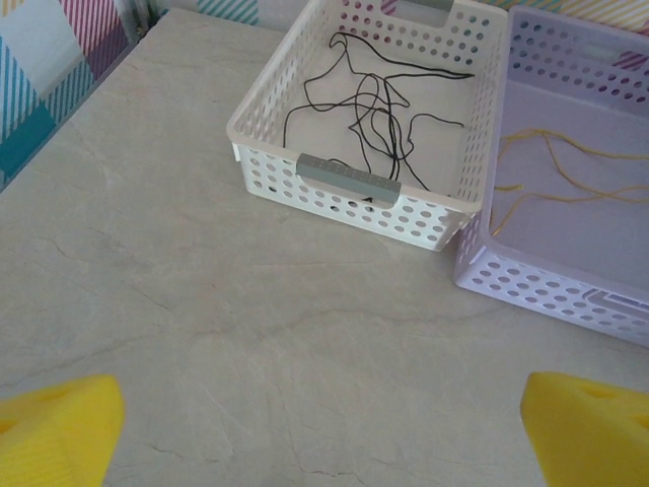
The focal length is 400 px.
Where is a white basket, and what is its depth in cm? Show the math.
Location: (422, 217)
Opposite edges: (262, 71), (497, 138)
Size in the image = √((497 − 262)² + (138 − 71)²) = 244 px
True size ≈ 20.9 cm
Distance from the camera = focal length × true size / size in the image = 400 × 20.9 / 244 = 34.3 cm
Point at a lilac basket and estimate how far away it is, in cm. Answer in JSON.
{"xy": [598, 101], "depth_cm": 47.9}
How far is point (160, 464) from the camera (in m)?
0.263
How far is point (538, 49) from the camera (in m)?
0.456
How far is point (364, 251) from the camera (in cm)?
35.8
